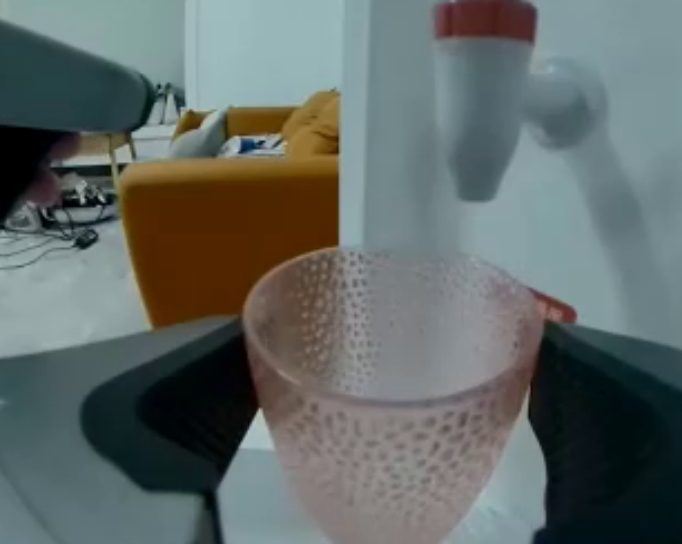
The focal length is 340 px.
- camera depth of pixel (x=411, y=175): 13.8 cm.
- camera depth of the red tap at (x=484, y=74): 5.8 cm.
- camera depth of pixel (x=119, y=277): 127.2 cm.
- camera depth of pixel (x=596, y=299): 10.2 cm.
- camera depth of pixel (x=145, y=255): 53.0 cm.
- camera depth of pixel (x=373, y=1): 10.1 cm.
